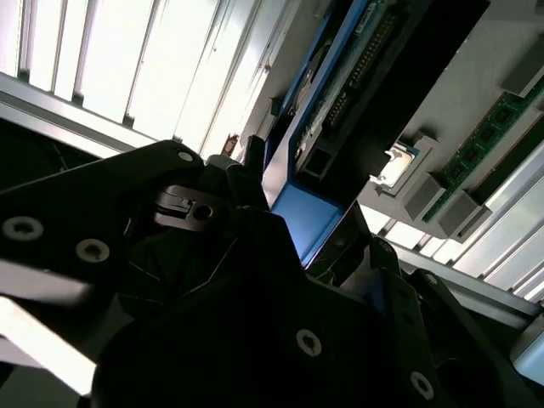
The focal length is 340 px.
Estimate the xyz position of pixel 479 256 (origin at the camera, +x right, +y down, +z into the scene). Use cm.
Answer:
(20.1, 5.2, 32.0)

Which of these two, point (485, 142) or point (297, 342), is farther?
point (485, 142)

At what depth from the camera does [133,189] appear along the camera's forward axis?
0.278ft

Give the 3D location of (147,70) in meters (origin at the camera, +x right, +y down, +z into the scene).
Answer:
(-0.089, -0.096, 0.242)

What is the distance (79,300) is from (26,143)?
137.0cm

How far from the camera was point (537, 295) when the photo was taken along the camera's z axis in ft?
1.128

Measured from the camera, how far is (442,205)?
250mm

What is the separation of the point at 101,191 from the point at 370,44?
8.1cm

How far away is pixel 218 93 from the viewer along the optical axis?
0.250 meters

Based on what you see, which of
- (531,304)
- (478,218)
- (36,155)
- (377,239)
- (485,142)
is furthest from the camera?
(36,155)

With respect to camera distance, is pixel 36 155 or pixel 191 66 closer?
pixel 191 66

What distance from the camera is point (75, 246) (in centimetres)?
6.4

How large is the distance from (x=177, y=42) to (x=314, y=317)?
22.4 centimetres

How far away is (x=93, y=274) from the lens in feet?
0.199

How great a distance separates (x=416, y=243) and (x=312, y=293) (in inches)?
10.42

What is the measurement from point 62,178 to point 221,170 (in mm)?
53

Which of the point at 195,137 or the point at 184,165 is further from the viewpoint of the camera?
the point at 195,137

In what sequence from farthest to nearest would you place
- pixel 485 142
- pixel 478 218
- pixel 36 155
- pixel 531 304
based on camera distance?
1. pixel 36 155
2. pixel 531 304
3. pixel 478 218
4. pixel 485 142

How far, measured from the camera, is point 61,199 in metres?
0.072

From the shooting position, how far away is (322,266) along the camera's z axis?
0.128m

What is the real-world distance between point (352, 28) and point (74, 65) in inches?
8.43

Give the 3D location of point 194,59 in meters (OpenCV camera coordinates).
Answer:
(-0.055, -0.102, 0.238)

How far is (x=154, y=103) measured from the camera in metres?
0.254
